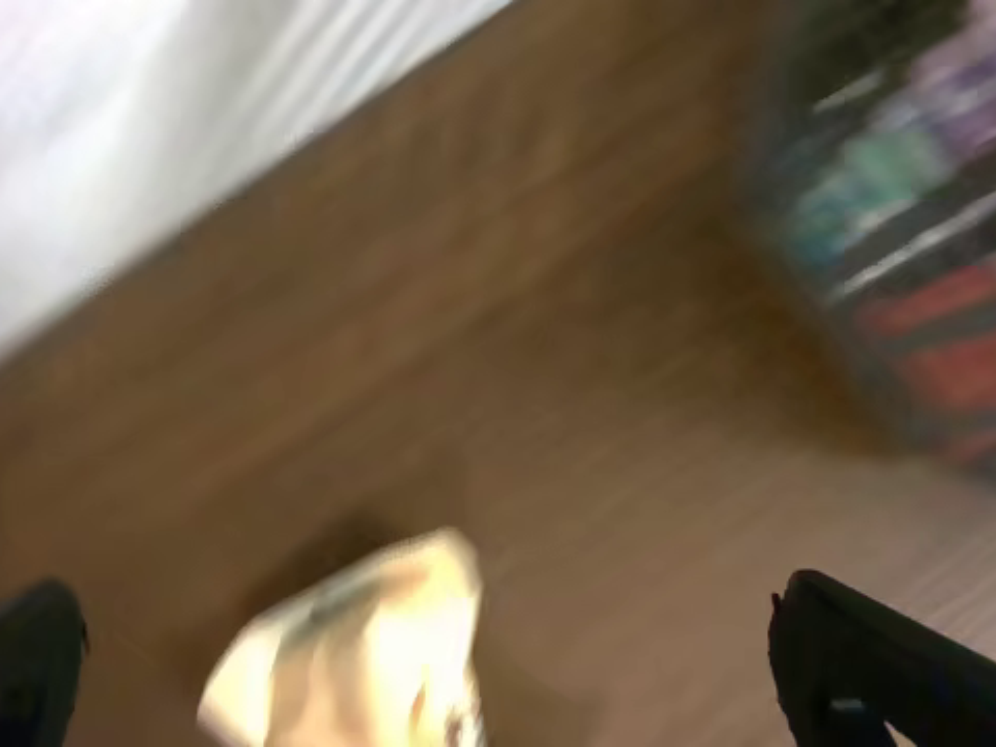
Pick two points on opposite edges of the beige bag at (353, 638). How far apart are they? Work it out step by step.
Physical span ~ 12.0 cm
Endpoints: (237, 638), (472, 638)
Span in the image = 472 - 237 = 235 px
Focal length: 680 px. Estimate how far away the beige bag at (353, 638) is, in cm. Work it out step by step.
Depth = focal length * physical span / span in the image = 680 * 12.0 / 235 = 34.7 cm
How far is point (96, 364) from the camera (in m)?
0.41
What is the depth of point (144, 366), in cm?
40.5
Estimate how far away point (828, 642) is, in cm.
8.2
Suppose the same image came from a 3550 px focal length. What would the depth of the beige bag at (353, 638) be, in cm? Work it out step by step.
Depth = focal length * physical span / span in the image = 3550 * 12.0 / 235 = 181.3 cm
